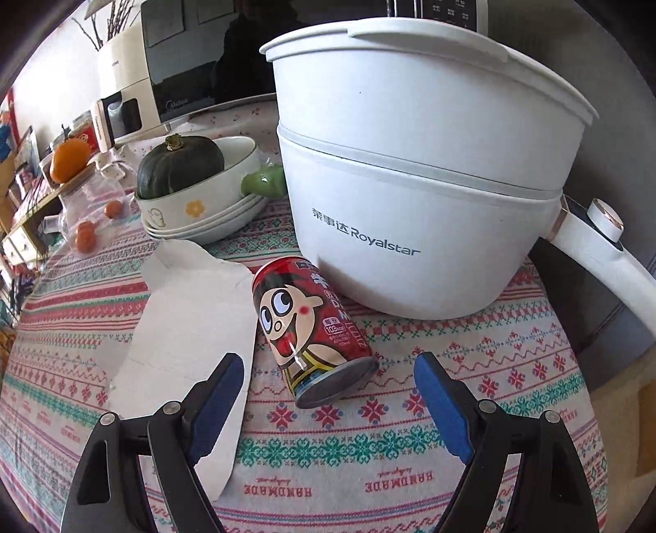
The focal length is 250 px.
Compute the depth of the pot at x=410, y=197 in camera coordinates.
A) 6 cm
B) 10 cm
B
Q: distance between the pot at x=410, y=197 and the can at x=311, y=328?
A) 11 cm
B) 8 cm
B
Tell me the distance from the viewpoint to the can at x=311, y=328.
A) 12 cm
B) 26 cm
A
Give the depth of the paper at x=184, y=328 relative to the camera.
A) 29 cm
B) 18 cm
B
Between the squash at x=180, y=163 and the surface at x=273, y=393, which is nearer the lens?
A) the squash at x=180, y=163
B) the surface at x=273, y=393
B
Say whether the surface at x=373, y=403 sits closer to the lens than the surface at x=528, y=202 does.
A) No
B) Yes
A
